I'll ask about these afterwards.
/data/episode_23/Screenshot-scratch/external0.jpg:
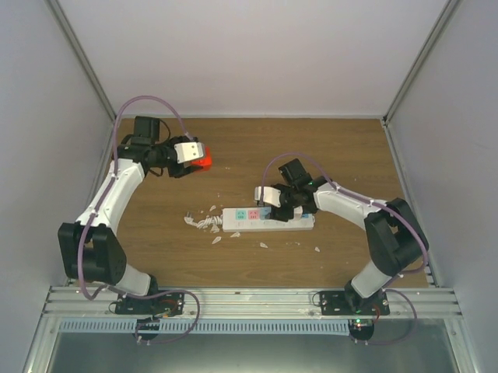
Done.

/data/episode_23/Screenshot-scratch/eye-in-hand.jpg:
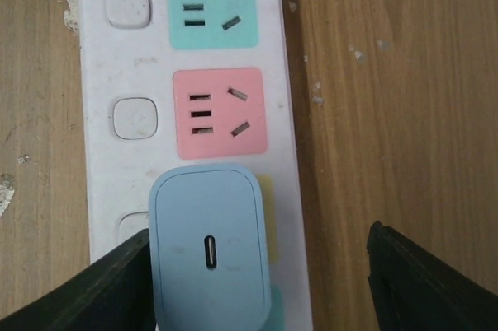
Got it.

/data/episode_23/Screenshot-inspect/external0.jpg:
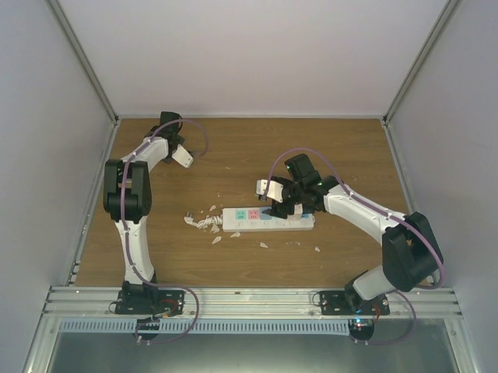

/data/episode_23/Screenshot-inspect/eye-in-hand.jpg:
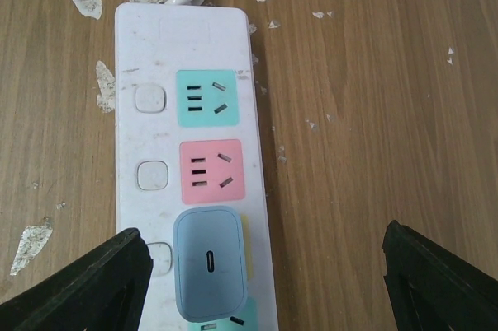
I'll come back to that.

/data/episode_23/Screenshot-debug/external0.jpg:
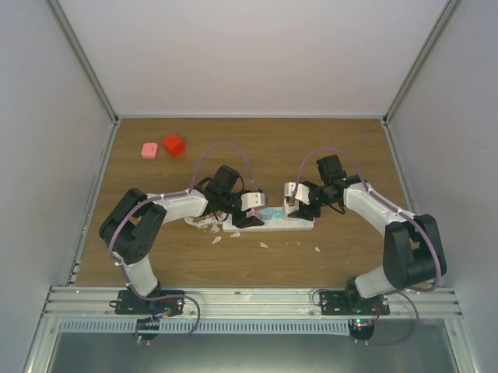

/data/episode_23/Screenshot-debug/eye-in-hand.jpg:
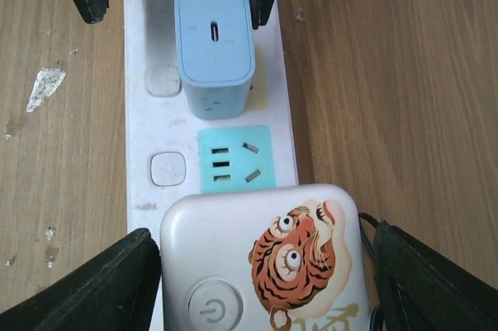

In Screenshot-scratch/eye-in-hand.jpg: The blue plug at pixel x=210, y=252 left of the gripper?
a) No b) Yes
b
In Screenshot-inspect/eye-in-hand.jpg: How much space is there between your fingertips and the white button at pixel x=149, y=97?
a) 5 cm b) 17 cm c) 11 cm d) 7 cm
c
